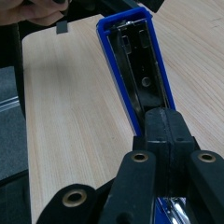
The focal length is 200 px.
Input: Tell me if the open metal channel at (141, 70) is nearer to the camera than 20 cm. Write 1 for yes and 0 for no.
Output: 1
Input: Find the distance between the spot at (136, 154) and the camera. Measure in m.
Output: approximately 0.070 m
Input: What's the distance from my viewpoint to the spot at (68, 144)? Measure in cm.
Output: approximately 20.5 cm
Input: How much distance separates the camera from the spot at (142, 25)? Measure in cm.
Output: approximately 8.7 cm
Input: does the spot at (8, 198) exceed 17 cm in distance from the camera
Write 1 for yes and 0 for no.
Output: 1
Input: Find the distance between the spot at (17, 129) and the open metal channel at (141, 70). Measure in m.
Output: approximately 1.178 m
